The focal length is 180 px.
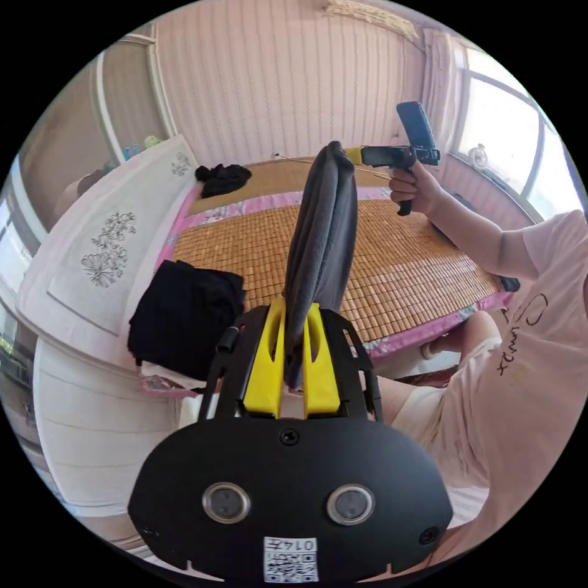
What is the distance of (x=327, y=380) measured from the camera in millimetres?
68

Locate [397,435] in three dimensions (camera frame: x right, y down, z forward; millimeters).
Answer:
(35, 48, 41)

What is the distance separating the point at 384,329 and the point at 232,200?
1.003 meters

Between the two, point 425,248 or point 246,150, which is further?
point 246,150

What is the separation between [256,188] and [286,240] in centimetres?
58.3

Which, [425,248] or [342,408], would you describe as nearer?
[342,408]

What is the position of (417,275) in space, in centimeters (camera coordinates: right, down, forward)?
(50.9, -7.9, 61.4)

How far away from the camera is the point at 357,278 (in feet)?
2.034

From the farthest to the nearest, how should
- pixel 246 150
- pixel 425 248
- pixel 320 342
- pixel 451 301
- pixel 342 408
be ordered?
pixel 246 150
pixel 425 248
pixel 451 301
pixel 320 342
pixel 342 408

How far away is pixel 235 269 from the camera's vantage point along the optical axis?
0.609m

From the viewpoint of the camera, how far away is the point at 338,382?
67mm

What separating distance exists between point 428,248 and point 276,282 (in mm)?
762

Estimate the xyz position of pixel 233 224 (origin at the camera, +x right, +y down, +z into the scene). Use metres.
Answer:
(-0.287, -0.328, 0.765)

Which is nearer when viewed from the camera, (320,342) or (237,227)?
(320,342)

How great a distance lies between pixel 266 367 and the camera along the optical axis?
7.4 centimetres

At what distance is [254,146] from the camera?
1.257m

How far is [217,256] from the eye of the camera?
655 mm

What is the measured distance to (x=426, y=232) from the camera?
2.516ft

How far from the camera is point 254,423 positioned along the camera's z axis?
48 mm

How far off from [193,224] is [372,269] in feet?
2.978

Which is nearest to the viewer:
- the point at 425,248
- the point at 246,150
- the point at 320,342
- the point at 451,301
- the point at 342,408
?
the point at 342,408

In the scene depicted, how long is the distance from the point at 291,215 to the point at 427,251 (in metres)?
0.677

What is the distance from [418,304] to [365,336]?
0.845ft
